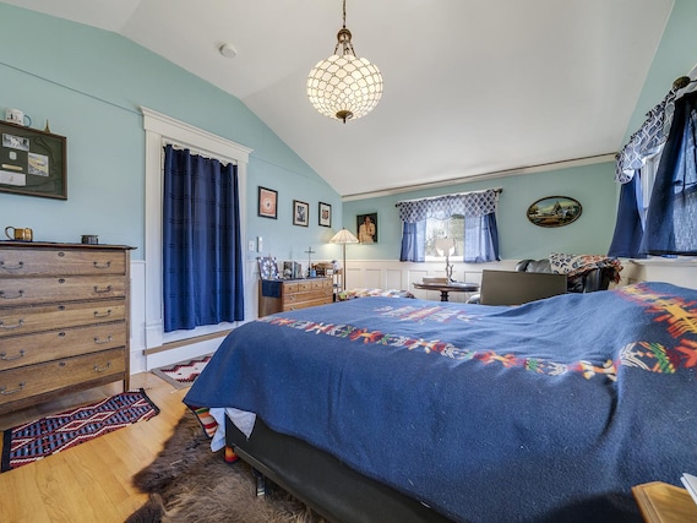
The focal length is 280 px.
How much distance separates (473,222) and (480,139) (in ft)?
3.94

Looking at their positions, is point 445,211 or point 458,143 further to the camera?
point 445,211

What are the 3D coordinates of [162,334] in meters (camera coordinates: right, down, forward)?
(-1.85, 0.73, 2.72)

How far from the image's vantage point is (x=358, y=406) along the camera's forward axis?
886 millimetres

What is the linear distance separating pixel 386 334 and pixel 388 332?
43mm

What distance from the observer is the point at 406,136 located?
359 cm

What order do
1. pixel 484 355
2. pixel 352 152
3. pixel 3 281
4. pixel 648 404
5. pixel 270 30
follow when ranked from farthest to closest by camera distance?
pixel 352 152
pixel 270 30
pixel 3 281
pixel 484 355
pixel 648 404

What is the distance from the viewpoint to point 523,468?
63 cm

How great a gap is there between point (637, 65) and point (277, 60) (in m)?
3.05

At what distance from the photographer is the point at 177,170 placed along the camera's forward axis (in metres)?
2.80

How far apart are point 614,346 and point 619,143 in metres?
3.51

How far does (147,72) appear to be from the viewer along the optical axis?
8.60 feet

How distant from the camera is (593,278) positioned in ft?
8.78

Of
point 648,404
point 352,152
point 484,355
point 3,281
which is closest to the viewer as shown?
point 648,404

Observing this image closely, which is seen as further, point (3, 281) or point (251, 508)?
point (3, 281)

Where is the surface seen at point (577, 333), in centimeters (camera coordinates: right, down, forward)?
(85, 27, 109)

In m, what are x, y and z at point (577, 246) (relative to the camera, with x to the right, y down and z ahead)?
(2.78, -0.18, 3.56)

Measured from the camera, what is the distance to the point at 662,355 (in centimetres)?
70

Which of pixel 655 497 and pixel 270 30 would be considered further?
pixel 270 30

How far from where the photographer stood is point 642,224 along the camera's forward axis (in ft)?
7.97

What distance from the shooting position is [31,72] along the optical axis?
6.54 ft

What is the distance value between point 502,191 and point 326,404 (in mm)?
4035

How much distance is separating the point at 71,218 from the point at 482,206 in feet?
14.9
